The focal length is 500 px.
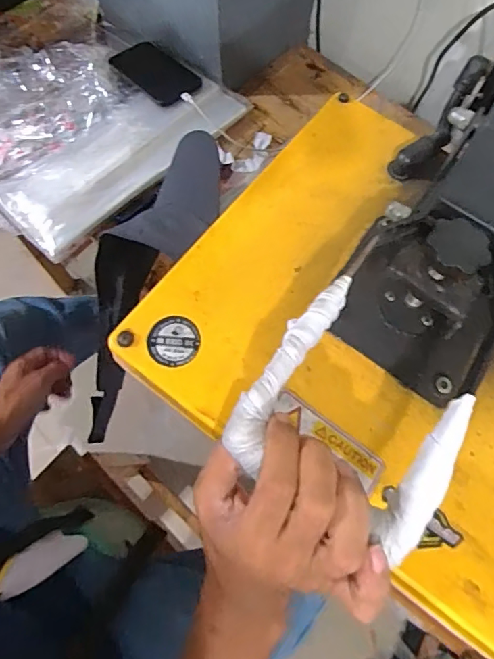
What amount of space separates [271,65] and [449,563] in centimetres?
74.5

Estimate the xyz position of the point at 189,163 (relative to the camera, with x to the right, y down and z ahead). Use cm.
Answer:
(-7.0, -20.2, 57.8)

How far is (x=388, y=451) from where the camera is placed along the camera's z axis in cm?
41.1

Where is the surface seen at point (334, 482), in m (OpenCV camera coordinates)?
(0.049, 0.080, 0.297)

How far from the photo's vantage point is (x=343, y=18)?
2.426 ft

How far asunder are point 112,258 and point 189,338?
29.7 centimetres

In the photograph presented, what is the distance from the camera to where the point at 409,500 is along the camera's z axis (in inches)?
12.15

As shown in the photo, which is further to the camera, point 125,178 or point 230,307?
point 125,178

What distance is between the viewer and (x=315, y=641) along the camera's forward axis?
49.01 inches

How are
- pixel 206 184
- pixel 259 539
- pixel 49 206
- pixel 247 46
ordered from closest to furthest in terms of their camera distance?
pixel 259 539
pixel 206 184
pixel 49 206
pixel 247 46

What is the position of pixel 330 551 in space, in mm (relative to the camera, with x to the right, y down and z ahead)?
(45, 113, 294)

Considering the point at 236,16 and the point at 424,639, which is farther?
the point at 424,639

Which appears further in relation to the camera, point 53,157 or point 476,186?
point 53,157

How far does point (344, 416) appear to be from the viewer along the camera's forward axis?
1.378 feet

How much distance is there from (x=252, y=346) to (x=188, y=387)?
61 millimetres

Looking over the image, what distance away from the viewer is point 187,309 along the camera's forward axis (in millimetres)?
437

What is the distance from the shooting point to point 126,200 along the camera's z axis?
66.3cm

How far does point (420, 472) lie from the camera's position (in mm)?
314

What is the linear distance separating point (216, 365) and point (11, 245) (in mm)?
1232

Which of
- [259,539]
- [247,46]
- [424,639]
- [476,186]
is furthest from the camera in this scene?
[424,639]

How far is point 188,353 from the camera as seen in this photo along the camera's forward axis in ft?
1.401

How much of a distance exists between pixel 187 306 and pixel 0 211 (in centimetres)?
37.1

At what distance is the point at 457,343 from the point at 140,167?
469 mm
